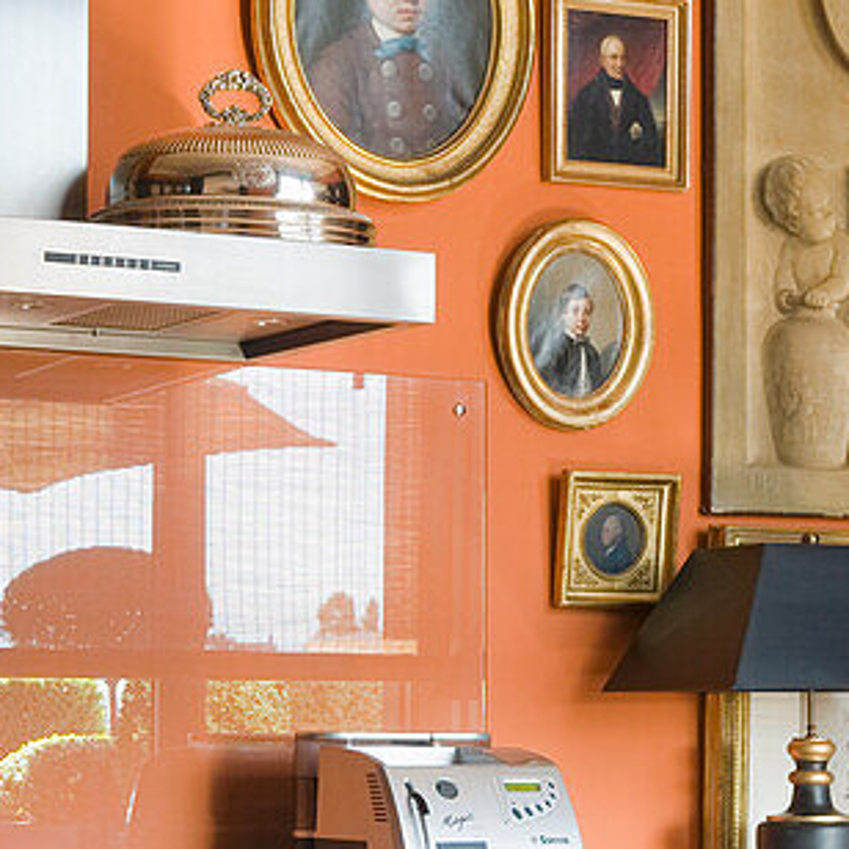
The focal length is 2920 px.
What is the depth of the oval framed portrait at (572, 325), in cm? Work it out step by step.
Edges: (572, 221), (572, 429)
Actual size ≈ 36.7 cm
Size in the image = 429 − 221 = 208 px
Distance = focal length × actual size ÷ size in the image = 2920 × 36.7 ÷ 208 = 515.2 cm
